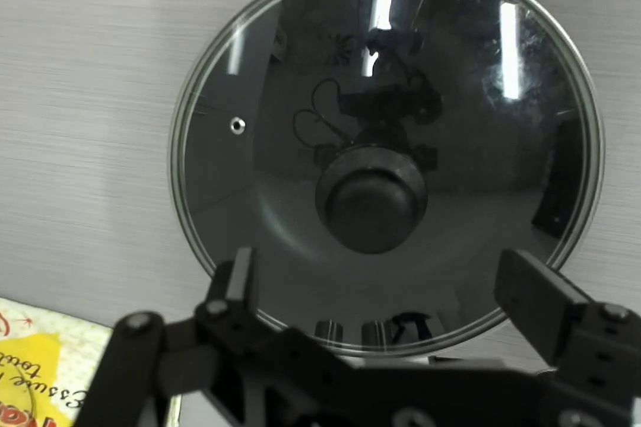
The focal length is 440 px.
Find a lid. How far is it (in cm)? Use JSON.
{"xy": [281, 236], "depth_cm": 35.9}
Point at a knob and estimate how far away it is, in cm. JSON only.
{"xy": [371, 208], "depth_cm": 21.4}
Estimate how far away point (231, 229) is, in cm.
32.9
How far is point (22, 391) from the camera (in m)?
0.53
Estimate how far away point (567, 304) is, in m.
0.12
